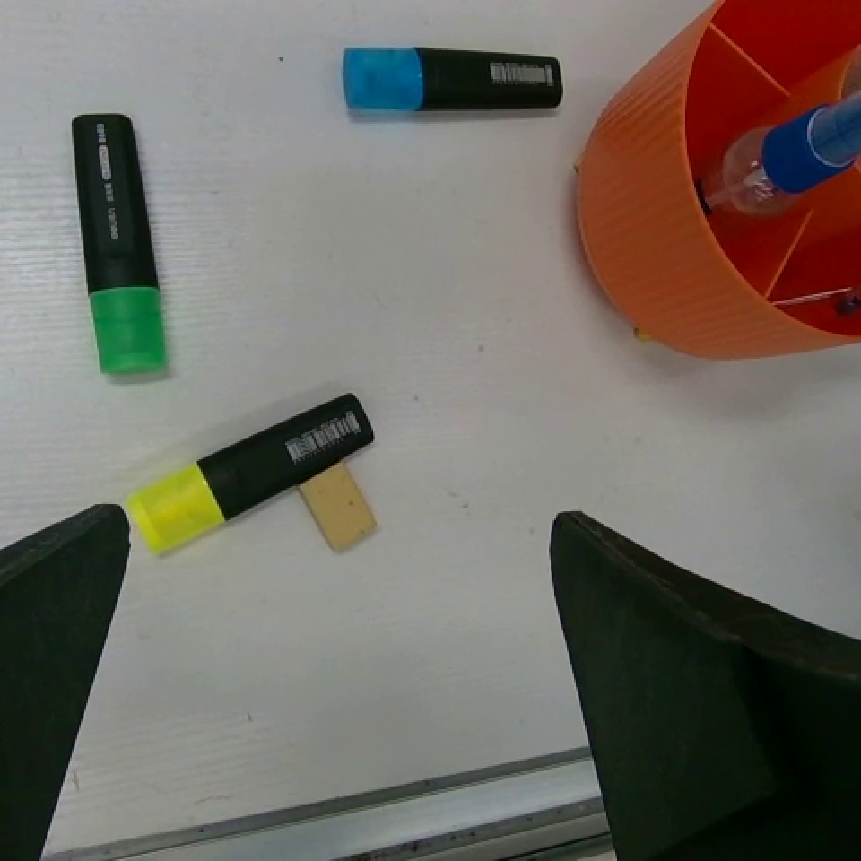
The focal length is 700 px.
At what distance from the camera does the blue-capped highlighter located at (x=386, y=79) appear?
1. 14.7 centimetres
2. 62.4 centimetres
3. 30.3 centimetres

3

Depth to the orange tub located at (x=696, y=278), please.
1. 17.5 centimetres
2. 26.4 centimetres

2

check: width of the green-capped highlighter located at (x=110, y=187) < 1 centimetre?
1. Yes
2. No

2

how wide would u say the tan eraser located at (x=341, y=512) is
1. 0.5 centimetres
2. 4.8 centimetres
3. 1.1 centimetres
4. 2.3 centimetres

4

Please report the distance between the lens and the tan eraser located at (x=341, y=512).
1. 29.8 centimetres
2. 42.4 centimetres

1

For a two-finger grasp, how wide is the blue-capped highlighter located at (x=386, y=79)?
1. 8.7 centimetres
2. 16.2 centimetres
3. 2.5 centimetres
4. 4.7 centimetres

3

